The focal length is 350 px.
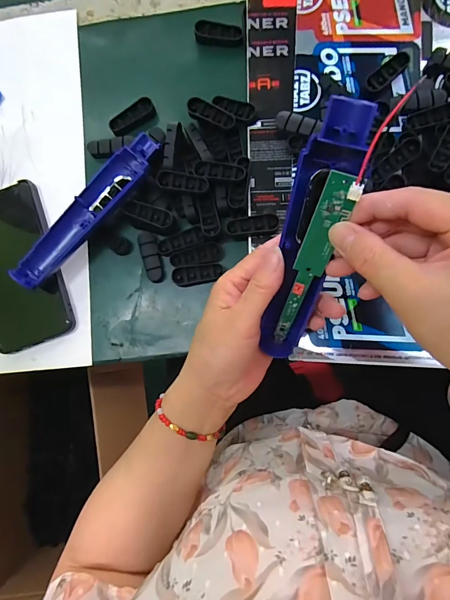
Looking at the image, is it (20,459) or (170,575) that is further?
(20,459)

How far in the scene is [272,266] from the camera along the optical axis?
23.8 cm

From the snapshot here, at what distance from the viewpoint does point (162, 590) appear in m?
0.193

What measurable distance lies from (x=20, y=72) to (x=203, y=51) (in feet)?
0.632

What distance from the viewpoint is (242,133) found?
1.103ft

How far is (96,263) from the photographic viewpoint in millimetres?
345

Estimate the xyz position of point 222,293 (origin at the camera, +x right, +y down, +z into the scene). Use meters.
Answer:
(-0.002, -0.005, 0.258)

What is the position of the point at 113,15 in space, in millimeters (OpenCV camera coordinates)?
(-117, -299, 372)

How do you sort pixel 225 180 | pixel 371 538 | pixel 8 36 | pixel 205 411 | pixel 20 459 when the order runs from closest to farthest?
pixel 371 538 → pixel 205 411 → pixel 225 180 → pixel 8 36 → pixel 20 459

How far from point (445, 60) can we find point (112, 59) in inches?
12.67

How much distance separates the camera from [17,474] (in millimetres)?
904

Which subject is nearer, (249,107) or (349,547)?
(349,547)

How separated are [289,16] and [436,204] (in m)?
0.284

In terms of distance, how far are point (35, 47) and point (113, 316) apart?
0.964 feet

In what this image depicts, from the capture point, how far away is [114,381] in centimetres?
83.1

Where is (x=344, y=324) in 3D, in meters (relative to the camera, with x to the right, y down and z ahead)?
(0.104, 0.021, 0.306)

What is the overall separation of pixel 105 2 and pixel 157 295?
0.320 metres

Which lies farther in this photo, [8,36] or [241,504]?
[8,36]

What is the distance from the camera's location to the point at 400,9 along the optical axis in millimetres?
338

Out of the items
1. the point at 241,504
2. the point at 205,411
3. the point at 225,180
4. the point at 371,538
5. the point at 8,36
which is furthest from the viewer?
the point at 8,36

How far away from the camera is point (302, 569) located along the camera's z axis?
18.7cm

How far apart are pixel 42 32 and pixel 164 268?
283 millimetres

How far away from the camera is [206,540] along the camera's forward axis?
0.675ft
